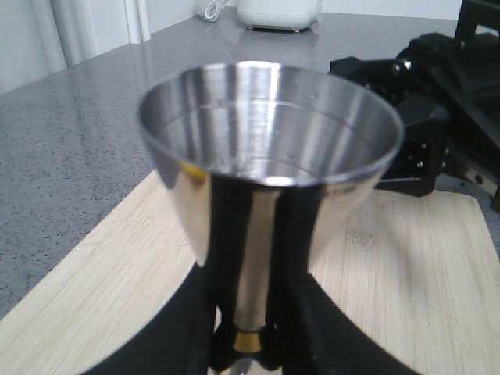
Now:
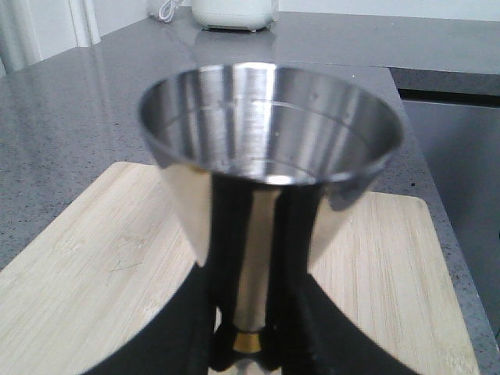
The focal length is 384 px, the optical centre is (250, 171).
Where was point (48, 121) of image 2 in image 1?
[109, 111]
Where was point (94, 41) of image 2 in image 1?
[145, 38]
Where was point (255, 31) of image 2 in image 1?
[299, 31]
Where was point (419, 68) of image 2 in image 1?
hidden
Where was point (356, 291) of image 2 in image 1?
[410, 277]
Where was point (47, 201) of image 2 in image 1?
[113, 182]
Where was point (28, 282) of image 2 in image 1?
[107, 250]
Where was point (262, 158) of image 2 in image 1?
moved
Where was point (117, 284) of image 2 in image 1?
[185, 257]
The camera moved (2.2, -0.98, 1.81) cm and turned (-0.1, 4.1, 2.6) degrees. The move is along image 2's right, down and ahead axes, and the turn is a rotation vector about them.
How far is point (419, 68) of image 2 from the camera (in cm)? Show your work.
Match in image 1: hidden, so can't triangulate
Estimated depth: about 73.2 cm
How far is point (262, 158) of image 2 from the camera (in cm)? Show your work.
Match in image 1: it moved, so can't triangulate
Estimated depth: about 11.5 cm
